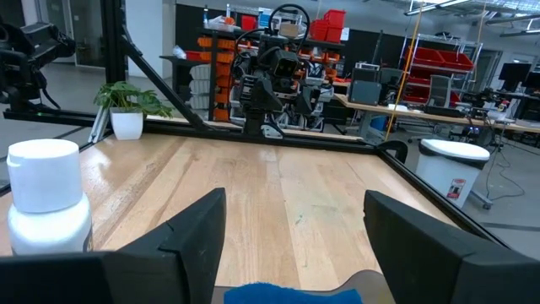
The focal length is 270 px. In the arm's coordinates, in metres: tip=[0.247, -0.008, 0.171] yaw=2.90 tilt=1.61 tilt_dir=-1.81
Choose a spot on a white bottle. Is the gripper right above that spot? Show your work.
White bottle: at (49, 218)
Going straight down, the gripper lands: below the image
Gap right in the image ~ -0.112 m
Gap up in the image ~ 0.013 m
Image right, in the arm's axes = (cos(yaw), sin(yaw)) = (cos(2.90), sin(2.90)) = (-0.971, 0.239)
Image up, in the arm's axes = (-sin(yaw), cos(yaw)) = (-0.239, -0.971)
Move = gap right * image right + gap up * image up = -0.112 * (-0.971, 0.239) + 0.013 * (-0.239, -0.971) = (0.106, -0.039) m
Goal = tip + move = (0.247, -0.008) + (0.106, -0.039) = (0.353, -0.047) m
Length of the move = sqrt(0.106**2 + (-0.039)**2) = 0.113 m
Lined up (within 0.02 m)? 0.113 >= 0.02, so no
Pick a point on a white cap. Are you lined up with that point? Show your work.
White cap: at (44, 167)
Going straight down, the gripper lands: below the image
Gap right in the image ~ -0.111 m
Gap up in the image ~ 0.014 m
Image right, in the arm's axes = (cos(yaw), sin(yaw)) = (cos(2.90), sin(2.90)) = (-0.971, 0.239)
Image up, in the arm's axes = (-sin(yaw), cos(yaw)) = (-0.239, -0.971)
Move = gap right * image right + gap up * image up = -0.111 * (-0.971, 0.239) + 0.014 * (-0.239, -0.971) = (0.104, -0.040) m
Goal = tip + move = (0.247, -0.008) + (0.104, -0.040) = (0.351, -0.048) m
Length of the move = sqrt(0.104**2 + (-0.040)**2) = 0.111 m
Lined up (within 0.02 m)? 0.111 >= 0.02, so no
